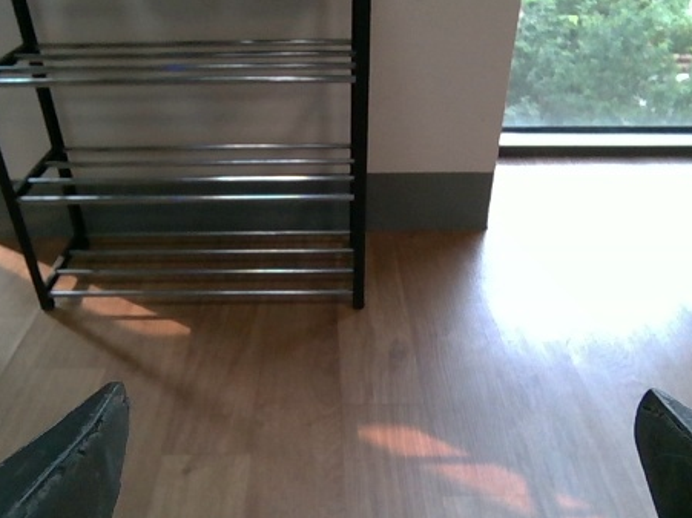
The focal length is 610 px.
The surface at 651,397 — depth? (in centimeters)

9.7 centimeters

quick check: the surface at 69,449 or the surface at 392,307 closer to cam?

the surface at 69,449

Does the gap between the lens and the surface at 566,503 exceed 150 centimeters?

no

